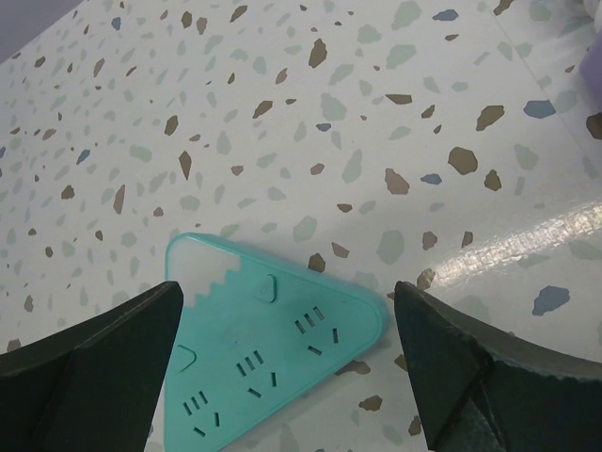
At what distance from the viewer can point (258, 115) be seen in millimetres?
284

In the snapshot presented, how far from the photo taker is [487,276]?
19.6 centimetres

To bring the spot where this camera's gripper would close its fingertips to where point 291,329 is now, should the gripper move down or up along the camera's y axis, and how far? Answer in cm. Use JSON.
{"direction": "down", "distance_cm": 2.8}

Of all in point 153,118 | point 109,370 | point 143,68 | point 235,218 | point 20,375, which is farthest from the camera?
point 143,68

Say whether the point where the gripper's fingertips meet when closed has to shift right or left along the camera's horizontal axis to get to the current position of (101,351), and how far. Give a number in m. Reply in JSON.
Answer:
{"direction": "left", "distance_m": 0.042}

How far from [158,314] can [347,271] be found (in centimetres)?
12.7

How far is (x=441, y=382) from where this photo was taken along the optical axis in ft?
0.323

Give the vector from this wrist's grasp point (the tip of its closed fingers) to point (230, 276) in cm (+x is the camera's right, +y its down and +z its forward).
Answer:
(-3.4, 0.2, 5.8)

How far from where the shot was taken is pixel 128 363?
0.102 metres

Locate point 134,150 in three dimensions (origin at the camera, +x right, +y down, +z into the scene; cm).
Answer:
(-15.7, -7.1, 33.0)

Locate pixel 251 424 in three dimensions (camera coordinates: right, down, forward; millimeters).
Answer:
(-30, 105, 196)

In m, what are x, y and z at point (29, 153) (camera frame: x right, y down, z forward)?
(-0.303, -0.083, 0.395)

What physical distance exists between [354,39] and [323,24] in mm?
33

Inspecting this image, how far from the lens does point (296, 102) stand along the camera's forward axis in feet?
0.894

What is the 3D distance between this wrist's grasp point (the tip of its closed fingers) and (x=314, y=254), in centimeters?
9.1

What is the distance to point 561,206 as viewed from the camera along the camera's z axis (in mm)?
191

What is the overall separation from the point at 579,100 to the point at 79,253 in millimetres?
387

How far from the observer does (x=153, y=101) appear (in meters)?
0.336

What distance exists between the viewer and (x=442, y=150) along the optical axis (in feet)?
0.729

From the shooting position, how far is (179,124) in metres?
0.315

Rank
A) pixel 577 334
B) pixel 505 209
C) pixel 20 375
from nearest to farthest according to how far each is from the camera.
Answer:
pixel 20 375 → pixel 577 334 → pixel 505 209

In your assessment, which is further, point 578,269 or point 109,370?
point 578,269

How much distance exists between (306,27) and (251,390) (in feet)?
0.862

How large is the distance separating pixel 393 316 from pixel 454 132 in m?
0.117

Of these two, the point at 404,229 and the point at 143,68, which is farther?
the point at 143,68

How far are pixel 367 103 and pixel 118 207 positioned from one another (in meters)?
0.227

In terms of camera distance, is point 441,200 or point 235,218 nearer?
point 441,200
